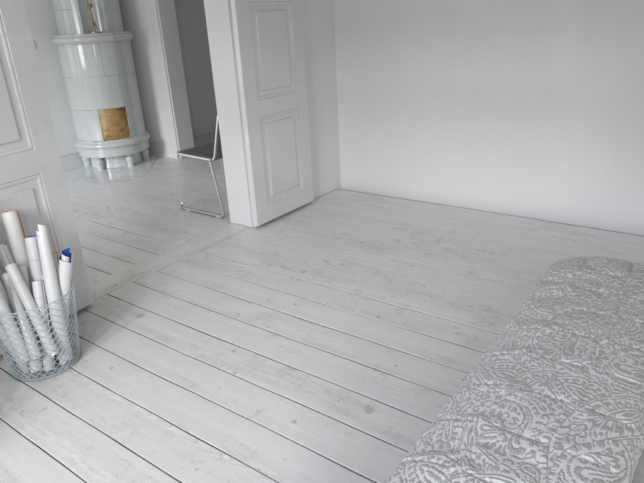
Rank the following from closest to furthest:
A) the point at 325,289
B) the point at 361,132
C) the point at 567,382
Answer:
the point at 567,382
the point at 325,289
the point at 361,132

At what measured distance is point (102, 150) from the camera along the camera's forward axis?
5.73 m

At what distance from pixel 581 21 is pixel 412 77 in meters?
1.18

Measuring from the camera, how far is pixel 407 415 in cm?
207

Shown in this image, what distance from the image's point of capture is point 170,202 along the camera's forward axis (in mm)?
4694

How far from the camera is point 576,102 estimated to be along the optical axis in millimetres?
3525

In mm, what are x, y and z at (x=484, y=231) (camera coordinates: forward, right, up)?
(3701, 1079, 52)

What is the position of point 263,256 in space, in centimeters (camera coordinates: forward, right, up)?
(351, -37, -11)

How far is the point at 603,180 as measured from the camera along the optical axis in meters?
3.58

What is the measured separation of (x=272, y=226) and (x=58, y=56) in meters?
3.37

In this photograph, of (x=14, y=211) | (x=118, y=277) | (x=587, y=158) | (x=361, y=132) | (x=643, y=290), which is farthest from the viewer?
(x=361, y=132)

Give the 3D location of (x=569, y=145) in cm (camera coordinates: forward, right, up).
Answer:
(363, 161, 61)

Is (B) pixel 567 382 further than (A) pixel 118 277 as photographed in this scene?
No

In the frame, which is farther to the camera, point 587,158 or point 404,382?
point 587,158

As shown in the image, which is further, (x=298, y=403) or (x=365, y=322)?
(x=365, y=322)

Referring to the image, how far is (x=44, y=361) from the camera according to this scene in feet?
7.94

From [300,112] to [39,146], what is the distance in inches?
77.9

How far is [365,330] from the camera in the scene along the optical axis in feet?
8.64

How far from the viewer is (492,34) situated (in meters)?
3.69

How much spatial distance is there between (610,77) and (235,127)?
2.37m

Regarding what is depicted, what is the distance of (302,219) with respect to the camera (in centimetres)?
413

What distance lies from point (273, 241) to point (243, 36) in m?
1.33

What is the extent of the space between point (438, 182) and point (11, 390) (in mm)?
3123
